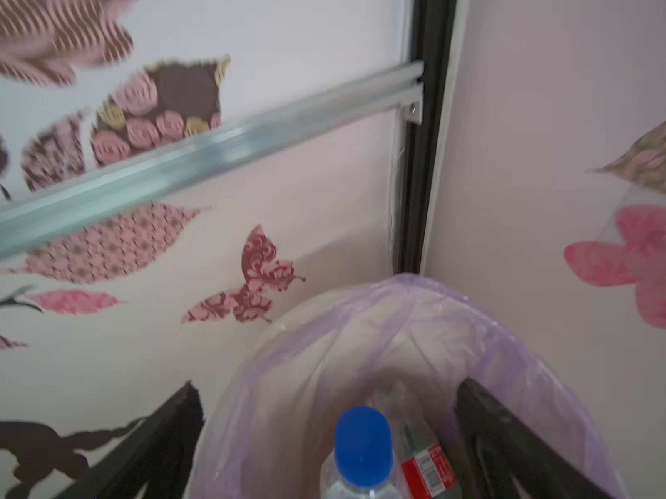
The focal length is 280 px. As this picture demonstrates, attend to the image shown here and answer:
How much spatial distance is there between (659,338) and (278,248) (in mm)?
387

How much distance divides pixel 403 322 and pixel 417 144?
0.20 metres

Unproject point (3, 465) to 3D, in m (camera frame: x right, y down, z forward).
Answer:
(-0.443, 0.272, 0.378)

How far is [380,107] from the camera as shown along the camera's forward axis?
0.29 m

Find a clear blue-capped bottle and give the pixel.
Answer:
(363, 458)

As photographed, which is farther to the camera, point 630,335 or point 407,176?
point 407,176

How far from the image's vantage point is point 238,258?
37.9 centimetres

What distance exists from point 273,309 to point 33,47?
0.38m

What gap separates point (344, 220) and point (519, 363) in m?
0.28

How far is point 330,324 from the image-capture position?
282 millimetres

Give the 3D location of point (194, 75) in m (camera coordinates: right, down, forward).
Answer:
(-0.118, -0.139, 0.230)

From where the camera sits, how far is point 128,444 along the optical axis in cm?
6.9

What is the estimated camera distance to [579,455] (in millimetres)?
179

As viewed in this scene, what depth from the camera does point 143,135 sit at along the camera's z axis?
0.24 meters

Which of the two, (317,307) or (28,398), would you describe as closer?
(317,307)

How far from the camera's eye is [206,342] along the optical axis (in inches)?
17.31

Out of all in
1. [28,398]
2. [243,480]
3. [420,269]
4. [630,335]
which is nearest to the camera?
[243,480]

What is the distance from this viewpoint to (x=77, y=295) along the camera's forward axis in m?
0.30
